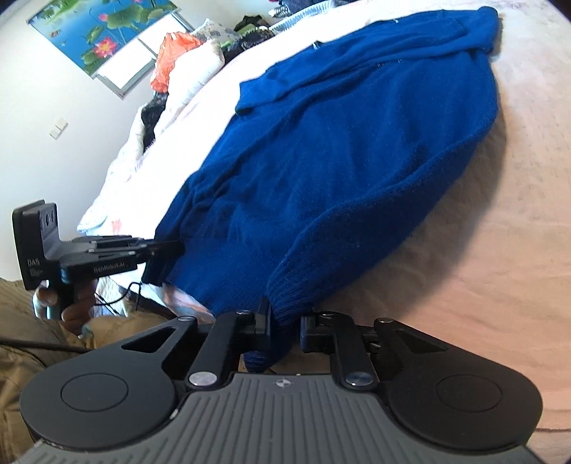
Say the depth of the point at (354, 352). [mm] Roughly is fine. Digits only. 69
Say the depth of the point at (246, 126). [mm] Roughly is fine. Digits only. 366
Say the depth of the point at (207, 131). [mm] Roughly is fine. Digits only. 532
Say the depth of the point at (288, 186). [mm] Roughly is fine. Digits only. 233
Say the depth of the point at (379, 220). [mm] Roughly is fine. Digits only. 121
Say the depth of the point at (198, 331). [mm] Roughly is fine. Digits only. 86
